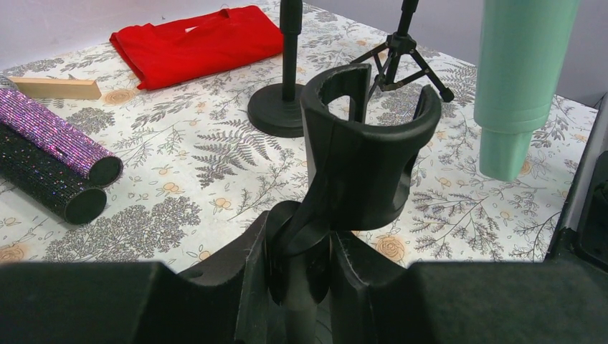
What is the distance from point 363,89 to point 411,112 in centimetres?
36.5

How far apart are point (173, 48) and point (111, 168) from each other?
270 mm

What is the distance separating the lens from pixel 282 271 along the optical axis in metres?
0.105

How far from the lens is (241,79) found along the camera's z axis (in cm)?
48.1

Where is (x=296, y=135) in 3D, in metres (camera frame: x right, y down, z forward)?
(-0.011, -0.050, 0.388)

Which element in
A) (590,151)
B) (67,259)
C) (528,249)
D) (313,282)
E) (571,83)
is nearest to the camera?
(313,282)

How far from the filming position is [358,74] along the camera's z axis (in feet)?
0.352

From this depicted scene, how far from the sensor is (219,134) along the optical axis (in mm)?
386

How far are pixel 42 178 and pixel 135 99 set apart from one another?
0.187 m

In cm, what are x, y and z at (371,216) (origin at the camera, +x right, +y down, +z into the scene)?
(2.2, 1.4, 10.3)

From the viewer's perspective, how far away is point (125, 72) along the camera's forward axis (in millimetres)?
476

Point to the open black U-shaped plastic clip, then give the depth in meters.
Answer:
(366, 154), 0.086 meters

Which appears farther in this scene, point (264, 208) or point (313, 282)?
point (264, 208)

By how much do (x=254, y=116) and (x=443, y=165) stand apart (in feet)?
0.792

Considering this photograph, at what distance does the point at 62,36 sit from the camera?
51.4 cm

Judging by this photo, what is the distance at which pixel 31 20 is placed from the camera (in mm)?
477

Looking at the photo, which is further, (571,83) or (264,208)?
(571,83)

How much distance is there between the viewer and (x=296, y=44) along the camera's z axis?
1.167 ft
